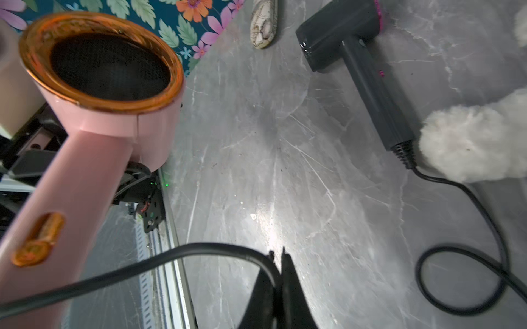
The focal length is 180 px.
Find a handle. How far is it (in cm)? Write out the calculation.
Pixel: (390, 124)
Edges: (348, 36), (400, 142)
Span in the image = √((400 - 348)² + (142 - 36)²) = 118 px
Physical span ≈ 16.4 cm
Distance from the camera = focal length × physical span / span in the image = 180 × 16.4 / 118 = 25.0 cm
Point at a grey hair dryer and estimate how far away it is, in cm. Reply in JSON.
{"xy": [335, 33], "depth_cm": 27.4}
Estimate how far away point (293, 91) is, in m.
0.356
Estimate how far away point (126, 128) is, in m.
0.122
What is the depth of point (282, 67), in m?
0.385
